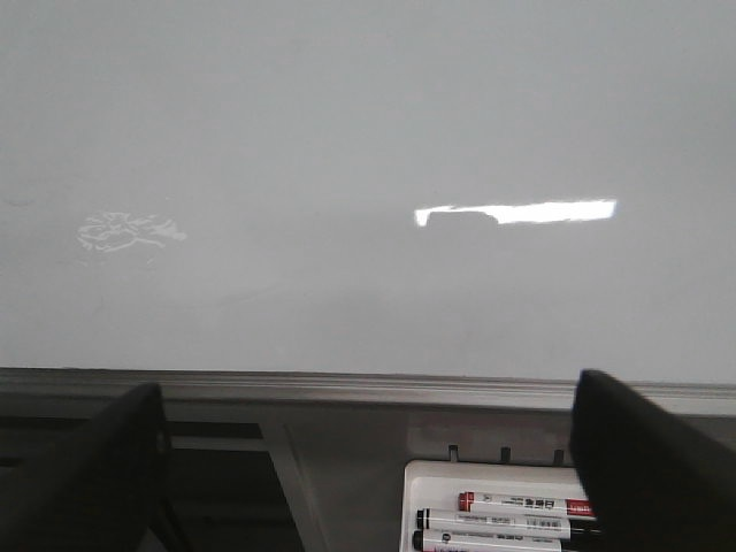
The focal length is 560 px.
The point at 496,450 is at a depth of 43.9 centimeters.
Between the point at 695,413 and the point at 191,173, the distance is 32.7 centimeters.
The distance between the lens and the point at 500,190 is 32.4 centimeters.
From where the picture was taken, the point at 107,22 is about 34.9 centimeters away.
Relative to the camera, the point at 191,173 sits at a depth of 35.3 centimeters.
